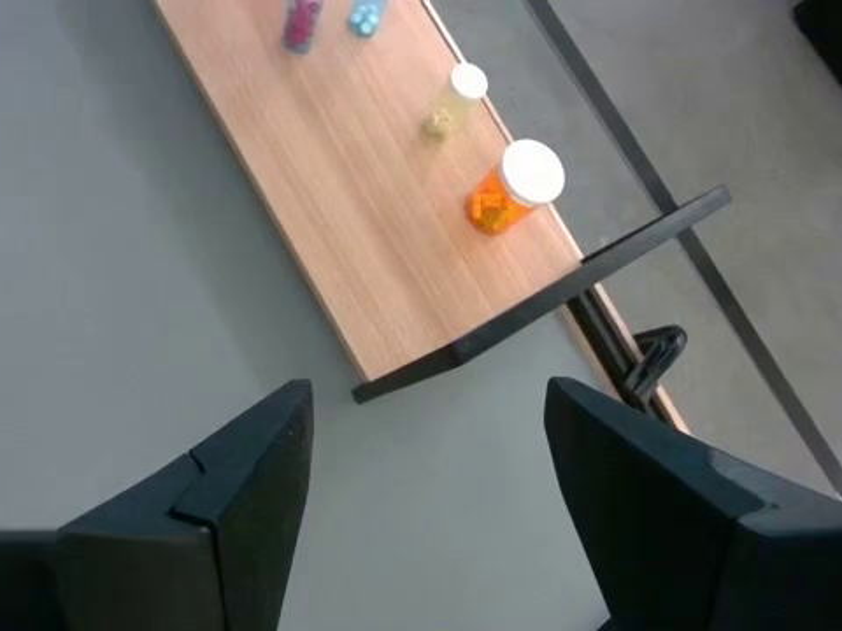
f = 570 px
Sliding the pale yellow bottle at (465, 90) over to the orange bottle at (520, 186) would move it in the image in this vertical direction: down.
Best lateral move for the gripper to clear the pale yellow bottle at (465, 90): left.
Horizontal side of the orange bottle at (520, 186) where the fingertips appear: left
